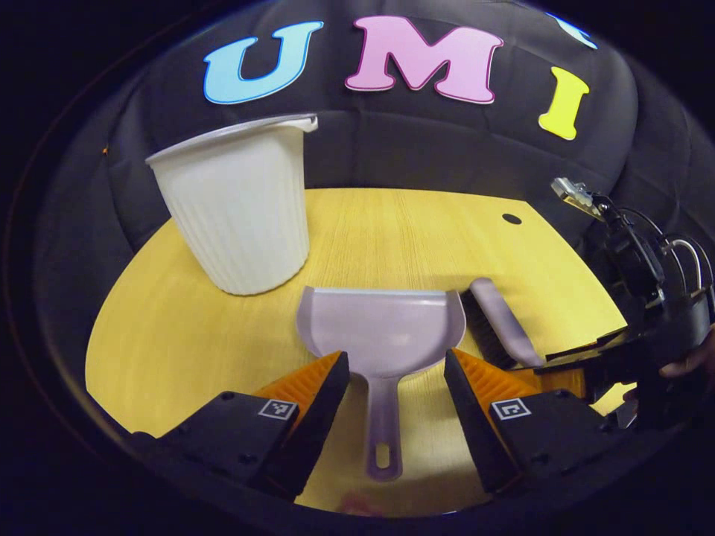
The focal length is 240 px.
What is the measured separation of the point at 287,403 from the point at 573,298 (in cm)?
46.1

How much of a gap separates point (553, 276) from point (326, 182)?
24.63 inches

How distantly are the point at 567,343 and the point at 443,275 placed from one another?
0.234 m

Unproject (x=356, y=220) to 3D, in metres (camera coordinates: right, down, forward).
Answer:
(-0.004, -0.113, 0.493)

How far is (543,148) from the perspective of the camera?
1.560 feet

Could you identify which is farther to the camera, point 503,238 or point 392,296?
point 503,238

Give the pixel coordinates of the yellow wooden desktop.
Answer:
[394,230]

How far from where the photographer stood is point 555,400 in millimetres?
57

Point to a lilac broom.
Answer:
(502, 320)

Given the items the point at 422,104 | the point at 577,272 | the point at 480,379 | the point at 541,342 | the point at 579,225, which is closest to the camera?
the point at 480,379

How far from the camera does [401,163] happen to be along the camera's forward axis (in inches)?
23.53

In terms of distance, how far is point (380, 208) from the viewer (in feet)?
1.776

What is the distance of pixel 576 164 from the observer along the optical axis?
18.83 inches

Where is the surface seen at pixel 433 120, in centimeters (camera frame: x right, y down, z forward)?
(17.8, -44.0, 48.8)

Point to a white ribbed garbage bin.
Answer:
(234, 208)

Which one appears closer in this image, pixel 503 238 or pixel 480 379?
pixel 480 379

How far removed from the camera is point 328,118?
0.505 m

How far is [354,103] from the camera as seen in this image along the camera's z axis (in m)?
0.472

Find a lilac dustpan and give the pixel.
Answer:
(379,327)

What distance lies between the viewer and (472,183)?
0.621m

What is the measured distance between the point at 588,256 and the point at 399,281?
38.85 inches
